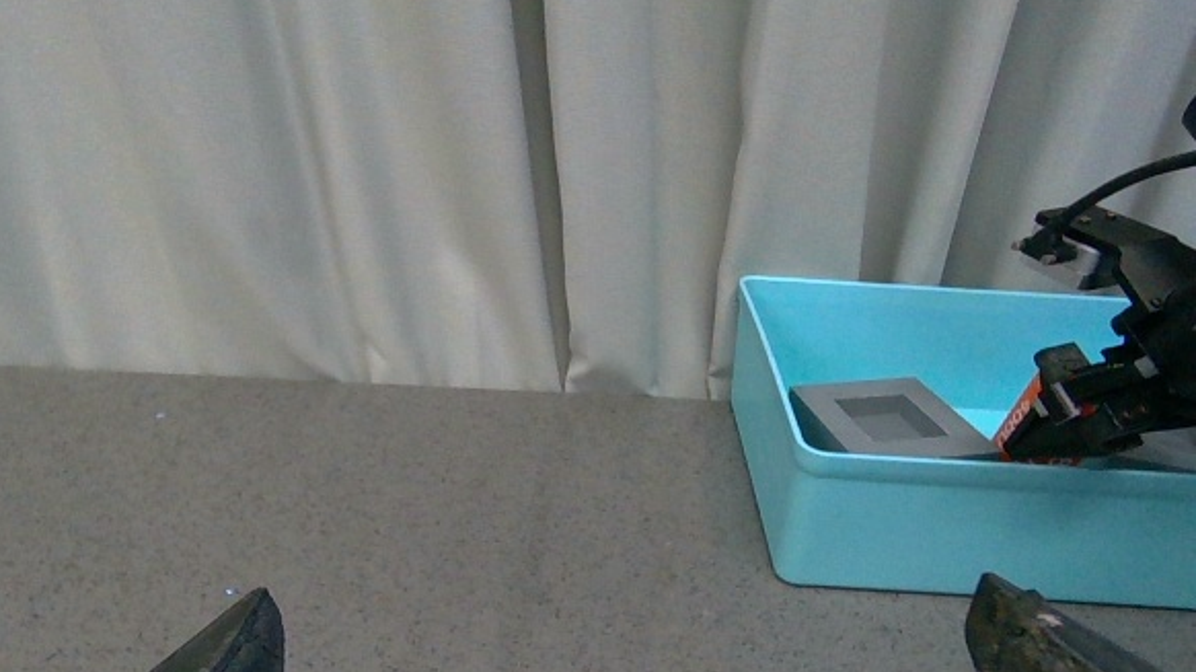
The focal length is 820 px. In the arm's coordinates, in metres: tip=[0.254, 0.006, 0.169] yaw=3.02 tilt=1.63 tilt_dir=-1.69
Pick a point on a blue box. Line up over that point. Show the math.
Blue box: pixel (878, 523)
Going straight down, the gripper lands: below the image
Offset right in the image ≈ 0.183 m
Offset up in the image ≈ 0.305 m
Image right, in the arm's axes = (cos(yaw), sin(yaw)) = (cos(3.02), sin(3.02)) = (-0.993, 0.121)
Image up, in the arm's axes = (-sin(yaw), cos(yaw)) = (-0.121, -0.993)
Move = offset right · image right + offset up · image up = 0.183 · (-0.993, 0.121) + 0.305 · (-0.121, -0.993) = (-0.219, -0.281) m
Target = tip + move = (0.254, 0.006) + (-0.219, -0.281) = (0.035, -0.275) m
Distance to move = √((-0.219)² + (-0.281)²) = 0.356 m
Lined up already (within 0.02 m)? 0.356 ≥ 0.02, so no
